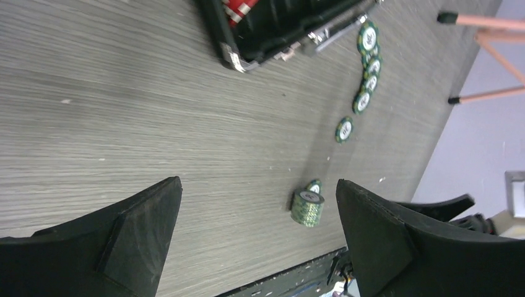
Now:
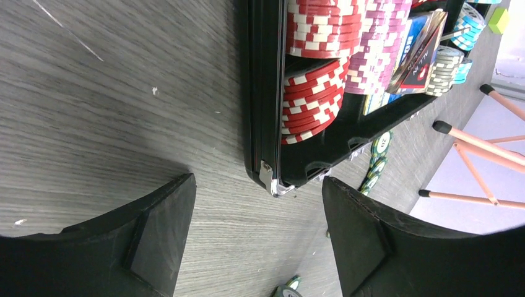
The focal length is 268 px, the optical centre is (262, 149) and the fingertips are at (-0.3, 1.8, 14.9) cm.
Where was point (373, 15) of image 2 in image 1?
out of view
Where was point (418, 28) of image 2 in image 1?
out of view
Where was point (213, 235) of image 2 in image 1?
[213, 126]
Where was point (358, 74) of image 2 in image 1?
out of view
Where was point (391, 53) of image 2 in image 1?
out of view
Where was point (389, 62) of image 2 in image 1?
out of view
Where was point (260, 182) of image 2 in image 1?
[226, 62]
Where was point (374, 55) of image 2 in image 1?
out of view
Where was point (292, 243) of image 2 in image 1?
[298, 144]
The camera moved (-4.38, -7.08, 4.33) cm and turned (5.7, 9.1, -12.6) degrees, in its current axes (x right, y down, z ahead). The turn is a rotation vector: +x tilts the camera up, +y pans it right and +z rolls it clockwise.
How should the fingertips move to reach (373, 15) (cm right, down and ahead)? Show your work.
Same point in image 1: out of view, so can't triangulate
Depth ≈ 12.9 cm
Right of the camera = (x - centre x) × depth / focal length = (373 - 262) × 12.9 / 268 = 5.3 cm
Down from the camera = (y - centre y) × depth / focal length = (15 - 149) × 12.9 / 268 = -6.5 cm
Offset = (right, down, depth) - fingertips = (5.3, -6.5, 12.9) - (-0.3, 1.8, 14.9) = (5.6, -8.3, -2.0) cm
Between the fingers? no
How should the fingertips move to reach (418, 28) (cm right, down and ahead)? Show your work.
Same point in image 1: out of view, so can't triangulate
Depth ≈ 19.5 cm
Right of the camera ≈ 11.5 cm
Down from the camera ≈ -8.9 cm
Offset = (right, down, depth) - fingertips = (11.5, -8.9, 19.5) - (-0.3, 1.8, 14.9) = (11.8, -10.7, 4.6) cm
Between the fingers? no
